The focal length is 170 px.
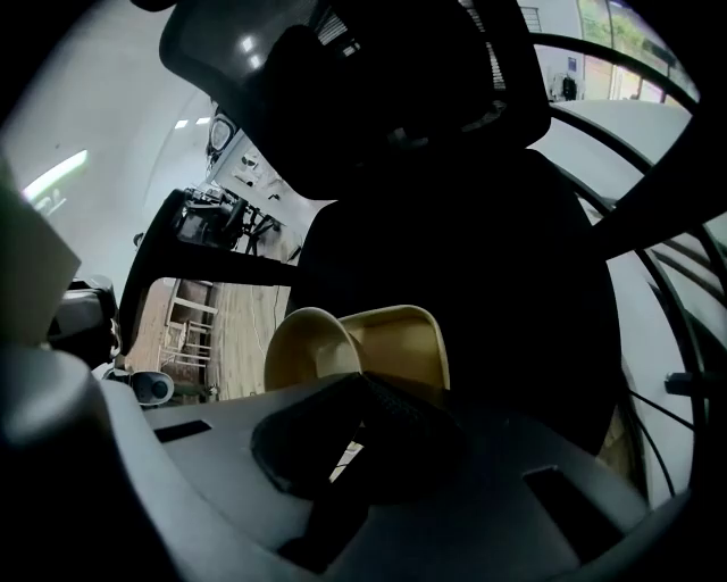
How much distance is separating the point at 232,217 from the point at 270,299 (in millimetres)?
968

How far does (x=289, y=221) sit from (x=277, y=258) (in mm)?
613

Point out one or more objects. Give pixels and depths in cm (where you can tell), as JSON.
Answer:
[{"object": "square dish", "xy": [408, 342]}, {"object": "round bowl", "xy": [309, 347], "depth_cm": 15.6}]

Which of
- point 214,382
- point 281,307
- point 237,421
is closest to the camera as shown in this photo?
point 237,421

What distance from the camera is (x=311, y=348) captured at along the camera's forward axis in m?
0.16

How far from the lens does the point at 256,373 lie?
1.23 metres

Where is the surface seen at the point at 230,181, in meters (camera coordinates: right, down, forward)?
(-0.618, -0.506, 0.599)

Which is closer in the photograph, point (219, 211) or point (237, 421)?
point (237, 421)

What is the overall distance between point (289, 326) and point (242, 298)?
2.05 meters

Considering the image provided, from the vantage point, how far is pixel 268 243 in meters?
1.69

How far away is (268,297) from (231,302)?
106.2cm

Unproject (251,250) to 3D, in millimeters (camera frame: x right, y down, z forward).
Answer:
(-1265, -445, 1730)

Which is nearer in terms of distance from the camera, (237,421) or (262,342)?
(237,421)

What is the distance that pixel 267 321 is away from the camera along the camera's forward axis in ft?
4.25

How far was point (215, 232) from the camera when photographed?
138.6cm

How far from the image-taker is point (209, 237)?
54.22 inches

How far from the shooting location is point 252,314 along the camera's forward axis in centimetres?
148.3

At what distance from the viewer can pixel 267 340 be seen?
4.039 ft
